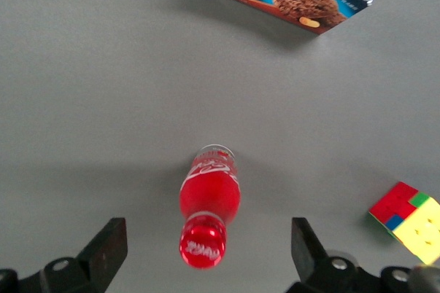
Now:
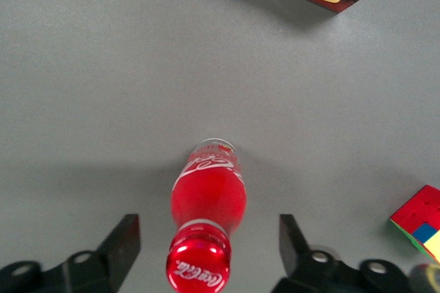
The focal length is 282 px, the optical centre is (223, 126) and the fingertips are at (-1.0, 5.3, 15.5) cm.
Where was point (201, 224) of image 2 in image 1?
[204, 215]
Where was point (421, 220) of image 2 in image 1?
[392, 212]
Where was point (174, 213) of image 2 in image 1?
[183, 207]
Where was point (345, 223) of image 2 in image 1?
[330, 216]
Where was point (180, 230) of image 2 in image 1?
[188, 220]
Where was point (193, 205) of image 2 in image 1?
[197, 201]
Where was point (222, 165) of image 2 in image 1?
[220, 169]
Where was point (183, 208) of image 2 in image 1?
[189, 203]
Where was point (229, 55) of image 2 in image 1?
[226, 72]
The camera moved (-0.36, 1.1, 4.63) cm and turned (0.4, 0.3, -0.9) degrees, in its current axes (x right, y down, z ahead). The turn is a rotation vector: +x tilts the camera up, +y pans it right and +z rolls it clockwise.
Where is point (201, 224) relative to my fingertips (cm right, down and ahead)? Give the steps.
Match in image 1: (204, 215)
Lens distortion: small
With the camera's turn undone = (204, 215) rotated by (-0.4, -0.3, 0.9) degrees = (201, 217)
Parallax in y = 217 − 224 = -7 px, too small to triangulate
Depth by eye ≈ 13.7 cm
Right of the camera = (x − centre x) × depth / focal length = (201 − 223) × 13.7 / 282 = -1.1 cm
Down from the camera = (y − centre y) × depth / focal length = (224 − 126) × 13.7 / 282 = 4.8 cm
Offset = (right, down, depth) − fingertips = (-1.1, 4.8, 13.7) − (-1.0, 5.3, 15.5) = (-0.1, -0.5, -1.8) cm
Between the fingers? yes
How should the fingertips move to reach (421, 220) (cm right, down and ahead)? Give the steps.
Match in image 1: (392, 212)
Lens distortion: small
With the camera's turn undone = (392, 212) rotated by (-0.4, -0.3, 0.9) degrees = (389, 217)
Parallax in x = 389 − 421 = -32 px
Pixels from centre = 389 − 223 = 166 px
Depth = (focal length × move right − pixels from centre × move ahead) / parallax = (282 × (-0.36) − 166 × 4.63) / (-32) = (-101.52 − 768.58) / (-32) = -870.1 / (-32) = 27.2 cm
Right of the camera ≈ 19.3 cm
Down from the camera ≈ 9.2 cm
Offset = (right, down, depth) − fingertips = (19.3, 9.2, 27.2) − (-1.0, 5.3, 15.5) = (20.3, 3.9, 11.7) cm
Between the fingers? no
